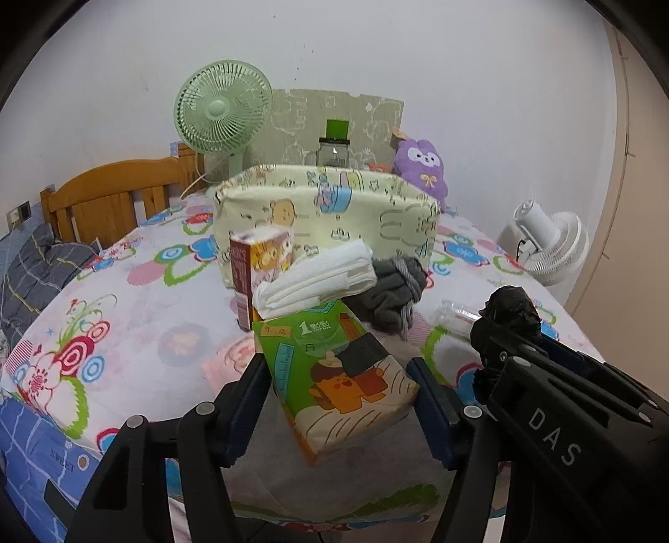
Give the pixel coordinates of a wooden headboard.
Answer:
[109, 199]

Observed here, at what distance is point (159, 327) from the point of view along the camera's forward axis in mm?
181

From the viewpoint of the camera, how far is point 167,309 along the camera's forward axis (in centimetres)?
20.1

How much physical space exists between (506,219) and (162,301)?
0.981m

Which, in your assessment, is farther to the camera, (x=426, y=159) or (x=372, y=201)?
(x=426, y=159)

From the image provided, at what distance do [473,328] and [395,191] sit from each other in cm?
23.0

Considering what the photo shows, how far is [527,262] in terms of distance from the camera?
0.659m

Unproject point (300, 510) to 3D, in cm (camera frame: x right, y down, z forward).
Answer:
(-1.8, 10.6, 9.0)

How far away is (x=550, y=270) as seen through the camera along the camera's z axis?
0.566 m

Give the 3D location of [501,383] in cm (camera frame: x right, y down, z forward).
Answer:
(5.3, 2.9, 6.6)

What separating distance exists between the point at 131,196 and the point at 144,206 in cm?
7.6

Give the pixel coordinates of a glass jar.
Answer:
(333, 150)

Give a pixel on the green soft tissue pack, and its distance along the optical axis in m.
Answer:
[334, 371], 0.103 m

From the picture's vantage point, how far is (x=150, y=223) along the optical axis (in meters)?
0.383

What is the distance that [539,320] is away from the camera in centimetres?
10.8

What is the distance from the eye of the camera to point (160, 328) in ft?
0.592

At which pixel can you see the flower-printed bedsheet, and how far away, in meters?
[125, 317], 0.183 meters

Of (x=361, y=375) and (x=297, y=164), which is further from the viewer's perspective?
(x=297, y=164)

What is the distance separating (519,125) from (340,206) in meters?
0.855

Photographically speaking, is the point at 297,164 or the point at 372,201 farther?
the point at 297,164

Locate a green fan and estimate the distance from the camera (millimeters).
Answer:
[221,109], 363 millimeters

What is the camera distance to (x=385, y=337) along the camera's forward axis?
0.198 m
